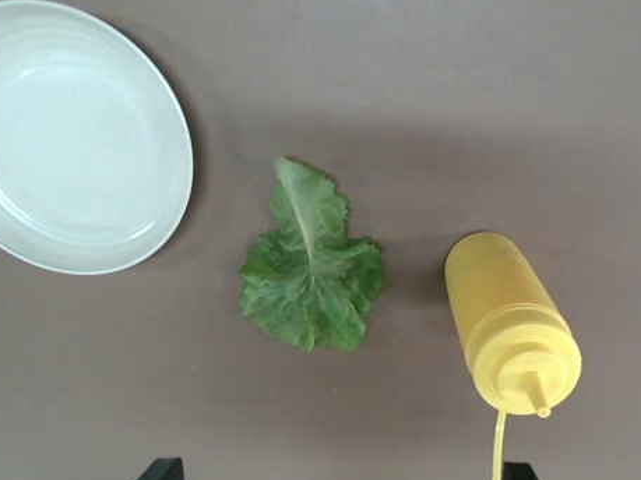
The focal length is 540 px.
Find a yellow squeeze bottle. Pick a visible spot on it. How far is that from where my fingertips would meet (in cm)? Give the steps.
Where the fingertips would meet: at (349, 475), depth ≈ 16.4 cm
Yellow squeeze bottle: at (522, 353), depth ≈ 29.4 cm
Forward = object depth - fingertip depth = 29.4 - 16.4 = 13.0 cm
Right of the fingertips ≈ 8.6 cm
Down from the fingertips ≈ -1.9 cm
Straight-line distance = √(forward² + right² + down²) = √(13.0² + 8.6² + (-1.9)²) = 15.7 cm
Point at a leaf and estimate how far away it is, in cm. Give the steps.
Pixel: (312, 276)
Edge pixels: (256, 241), (382, 283)
Apparent span = √((382 - 256)² + (283 - 241)²) = 133 px
Real span ≈ 11.0 cm
Depth = focal length · real span / apparent span = 540 · 11.0 / 133 = 44.7 cm
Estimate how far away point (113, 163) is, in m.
0.42
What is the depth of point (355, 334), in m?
0.46
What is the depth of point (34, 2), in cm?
36.2
